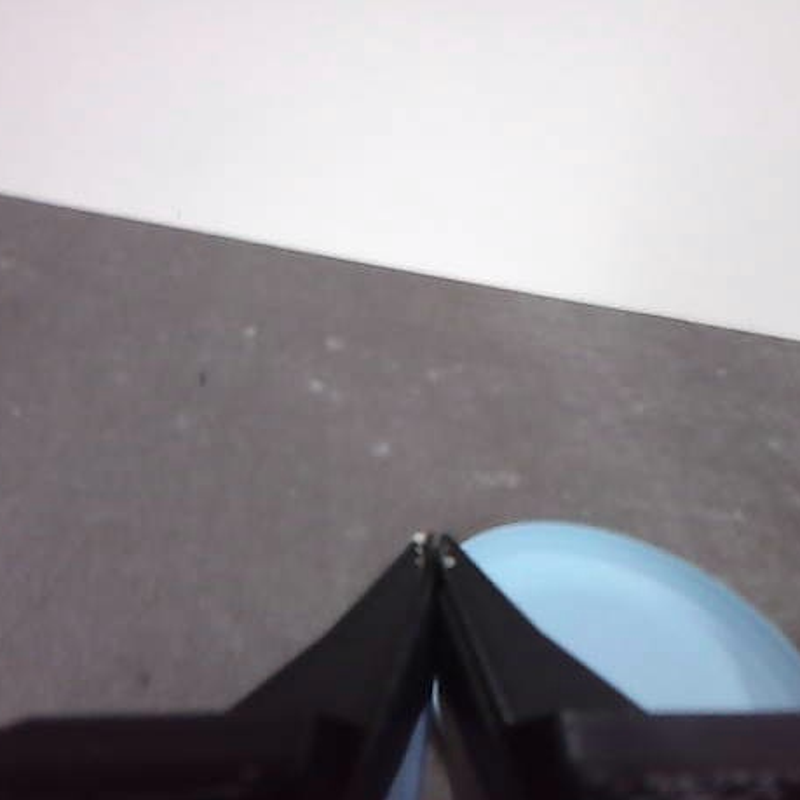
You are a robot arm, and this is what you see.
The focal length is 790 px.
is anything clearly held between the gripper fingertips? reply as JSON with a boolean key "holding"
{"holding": false}

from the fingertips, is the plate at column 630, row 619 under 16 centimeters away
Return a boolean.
false

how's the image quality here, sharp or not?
Soft and a bit blurry

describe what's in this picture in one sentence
A black two-finger gripper with its tips together is in front of a light blue plate on a speckled grey-brown surface, with a plain white area beyond it.

